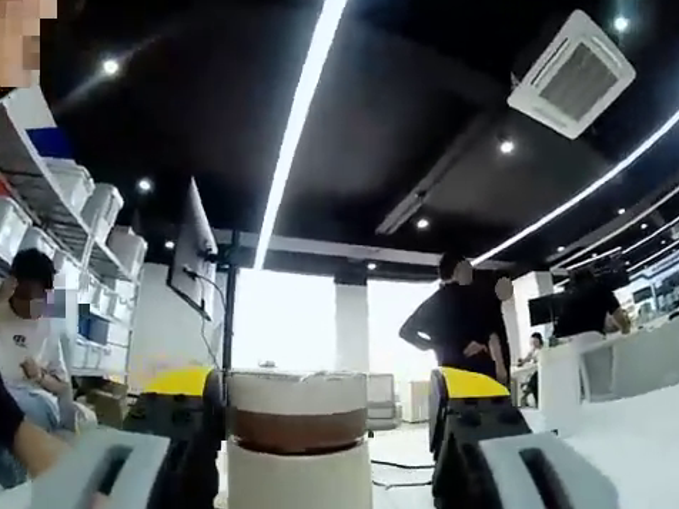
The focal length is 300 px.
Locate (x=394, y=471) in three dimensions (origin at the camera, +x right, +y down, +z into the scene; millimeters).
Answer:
(115, 429, 475)

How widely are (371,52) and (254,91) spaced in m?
0.98

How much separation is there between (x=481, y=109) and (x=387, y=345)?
4063mm

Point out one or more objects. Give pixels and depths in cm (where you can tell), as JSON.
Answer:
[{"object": "bright window", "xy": [277, 361]}, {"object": "long light bar", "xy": [313, 62], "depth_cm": 154.4}]

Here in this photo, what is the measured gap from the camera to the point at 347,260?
17.312ft

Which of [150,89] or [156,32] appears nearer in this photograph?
[156,32]

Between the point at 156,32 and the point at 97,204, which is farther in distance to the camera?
the point at 97,204

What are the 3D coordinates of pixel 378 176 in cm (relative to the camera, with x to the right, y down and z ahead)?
(43.1, -84.5, 316.7)

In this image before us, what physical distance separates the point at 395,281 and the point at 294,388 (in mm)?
5761

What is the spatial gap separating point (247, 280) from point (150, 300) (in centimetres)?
167.5

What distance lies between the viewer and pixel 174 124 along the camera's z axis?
2.32m

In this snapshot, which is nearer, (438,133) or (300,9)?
(300,9)

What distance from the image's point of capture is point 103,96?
1832mm

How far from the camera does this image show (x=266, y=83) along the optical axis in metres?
2.05

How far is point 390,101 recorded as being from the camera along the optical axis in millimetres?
2273

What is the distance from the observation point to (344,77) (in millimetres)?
2064

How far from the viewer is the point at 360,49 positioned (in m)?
1.82

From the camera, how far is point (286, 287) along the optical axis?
16.433 feet
